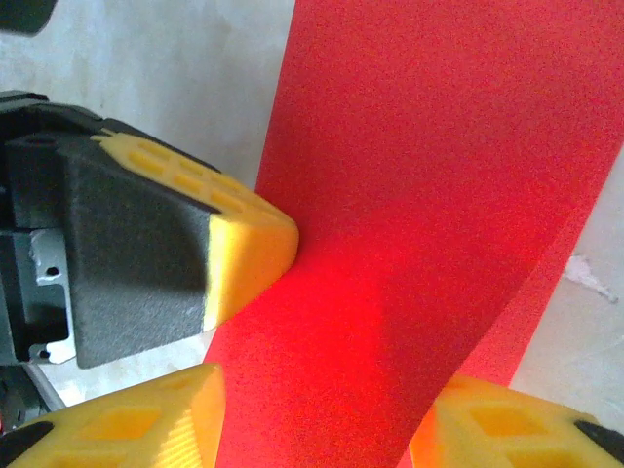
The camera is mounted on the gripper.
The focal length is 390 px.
forward gap from the gripper tips along the approach axis to the paper at pixel (419, 195) ... 3.2 centimetres
the paper at pixel (419, 195) L/R of the gripper ... Right
Image vertical correction to aim the fingers at the paper at pixel (419, 195) ... Up
